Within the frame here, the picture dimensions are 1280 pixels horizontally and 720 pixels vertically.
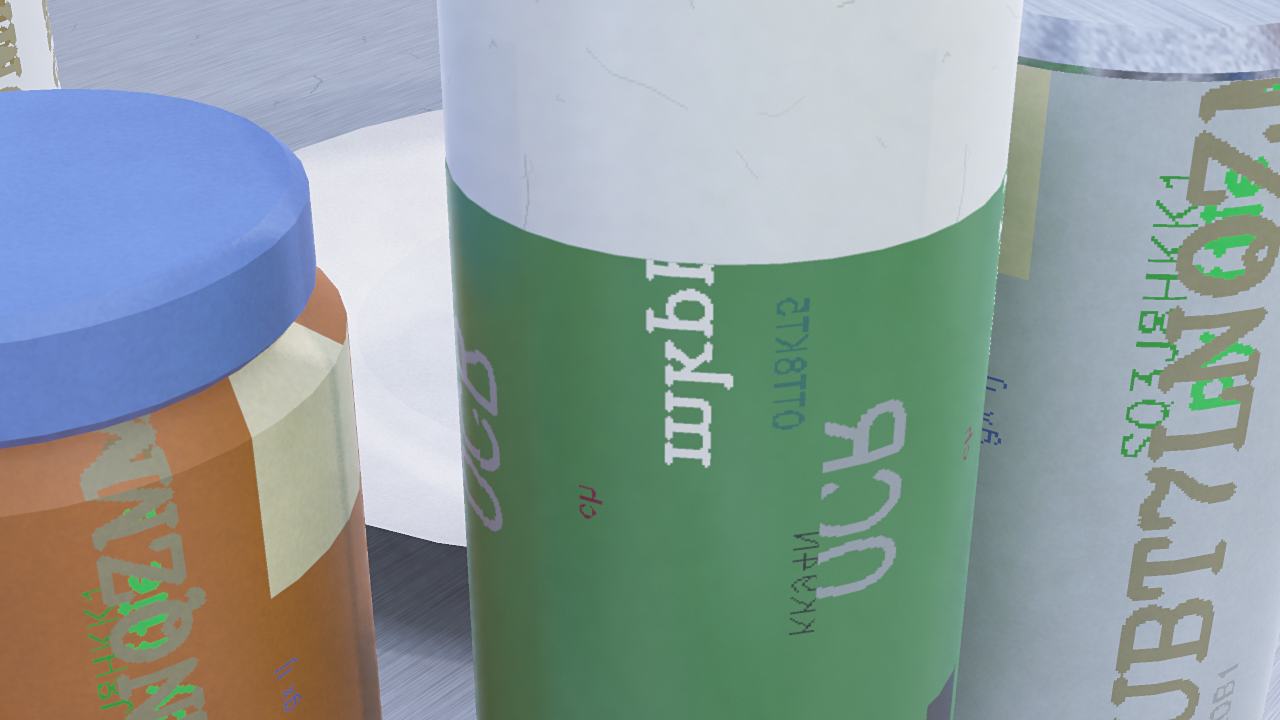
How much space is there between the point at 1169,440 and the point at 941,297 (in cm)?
6.3

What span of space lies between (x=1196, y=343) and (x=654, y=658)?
8.0 cm

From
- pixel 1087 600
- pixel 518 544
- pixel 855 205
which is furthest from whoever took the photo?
pixel 1087 600

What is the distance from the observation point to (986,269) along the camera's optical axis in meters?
0.190

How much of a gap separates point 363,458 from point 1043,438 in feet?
0.483

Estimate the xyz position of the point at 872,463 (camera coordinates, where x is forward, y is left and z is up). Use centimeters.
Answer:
(18.6, -2.4, -1.0)

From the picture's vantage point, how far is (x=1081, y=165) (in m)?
0.215

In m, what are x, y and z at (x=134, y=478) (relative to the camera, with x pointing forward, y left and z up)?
(0.193, 0.053, -0.012)

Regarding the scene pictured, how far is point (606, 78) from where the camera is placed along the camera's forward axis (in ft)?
0.544

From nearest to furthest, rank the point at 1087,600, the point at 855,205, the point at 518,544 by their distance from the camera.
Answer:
the point at 855,205
the point at 518,544
the point at 1087,600

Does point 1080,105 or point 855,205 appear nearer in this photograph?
point 855,205

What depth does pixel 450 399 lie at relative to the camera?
37.4 centimetres

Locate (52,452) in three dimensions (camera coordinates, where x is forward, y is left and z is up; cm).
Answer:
(19.1, 6.1, -1.0)

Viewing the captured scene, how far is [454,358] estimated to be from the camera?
0.390m

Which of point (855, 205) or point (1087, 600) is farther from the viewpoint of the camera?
point (1087, 600)

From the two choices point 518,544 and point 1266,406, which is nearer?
point 518,544

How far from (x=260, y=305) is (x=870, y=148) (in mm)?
72

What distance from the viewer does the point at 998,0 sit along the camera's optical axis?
0.175 meters

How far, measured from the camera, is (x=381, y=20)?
1.986ft

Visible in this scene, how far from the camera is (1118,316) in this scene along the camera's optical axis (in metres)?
0.223

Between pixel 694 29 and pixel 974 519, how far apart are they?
10.3 cm

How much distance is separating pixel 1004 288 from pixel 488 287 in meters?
0.072

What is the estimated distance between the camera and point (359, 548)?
23.3 cm
